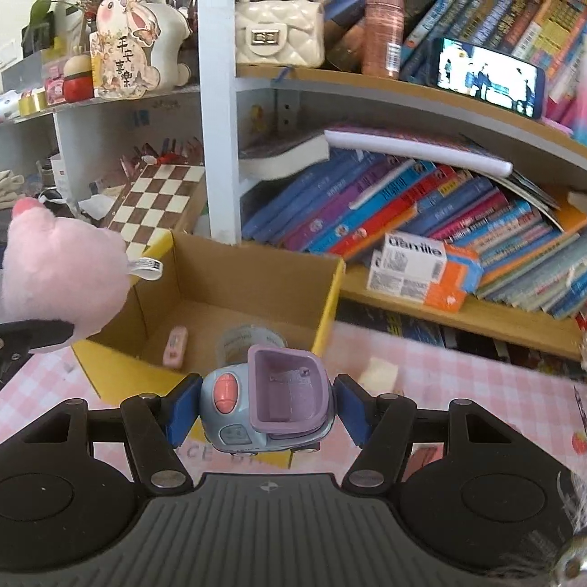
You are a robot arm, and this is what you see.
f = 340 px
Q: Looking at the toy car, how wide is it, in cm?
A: Approximately 5.2 centimetres.
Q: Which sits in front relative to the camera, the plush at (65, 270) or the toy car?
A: The toy car.
